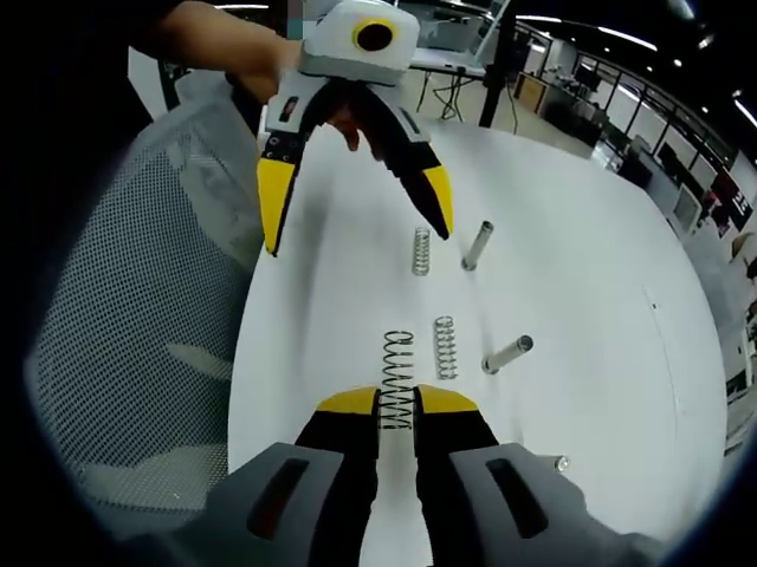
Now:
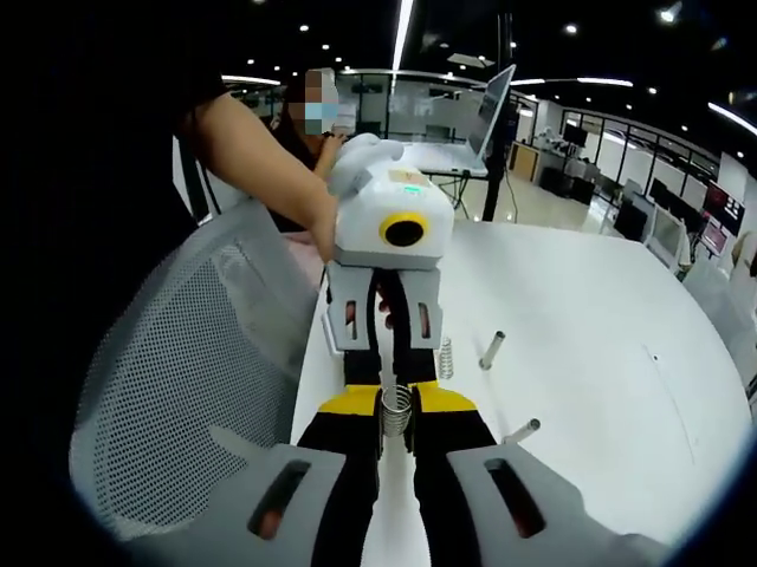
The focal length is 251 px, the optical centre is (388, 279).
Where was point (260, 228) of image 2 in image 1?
[225, 118]
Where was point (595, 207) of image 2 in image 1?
[599, 152]
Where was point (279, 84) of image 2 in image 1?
[267, 7]
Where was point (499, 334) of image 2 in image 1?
[486, 225]
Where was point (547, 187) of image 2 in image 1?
[551, 121]
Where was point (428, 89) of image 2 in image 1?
[434, 12]
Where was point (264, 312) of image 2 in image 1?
[223, 202]
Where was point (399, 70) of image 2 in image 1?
out of view
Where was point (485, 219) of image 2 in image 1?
[482, 124]
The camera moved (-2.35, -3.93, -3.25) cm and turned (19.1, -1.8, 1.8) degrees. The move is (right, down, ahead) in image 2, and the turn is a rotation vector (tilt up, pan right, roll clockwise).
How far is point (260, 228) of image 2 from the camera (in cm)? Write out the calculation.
Match in image 1: (225, 118)
Lens distortion: too large to triangulate
Depth by eye ≈ 28.2 cm
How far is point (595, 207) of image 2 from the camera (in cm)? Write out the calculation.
Match in image 1: (599, 152)
Lens distortion: too large to triangulate
Depth by eye ≈ 353.5 cm
